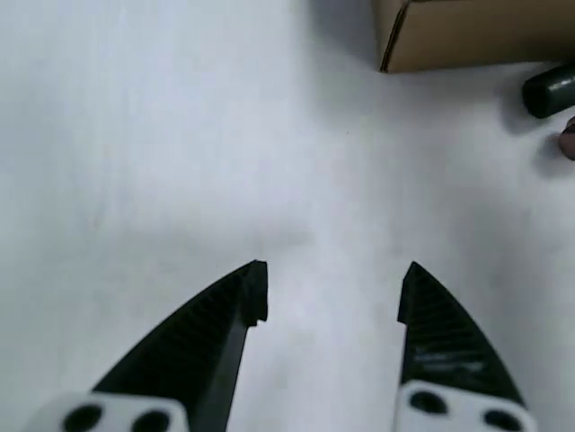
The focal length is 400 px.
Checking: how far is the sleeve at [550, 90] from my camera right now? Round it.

Roughly 17 cm.

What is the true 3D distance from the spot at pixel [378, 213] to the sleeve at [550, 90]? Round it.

Roughly 8 cm.

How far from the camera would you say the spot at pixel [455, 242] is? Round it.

Roughly 18 cm.

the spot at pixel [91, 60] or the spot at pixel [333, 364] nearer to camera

The spot at pixel [333, 364].

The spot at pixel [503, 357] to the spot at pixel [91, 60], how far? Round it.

Roughly 23 cm.

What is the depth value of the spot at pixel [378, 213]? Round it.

Roughly 18 cm.

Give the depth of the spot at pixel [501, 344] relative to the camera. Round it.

Roughly 17 cm.

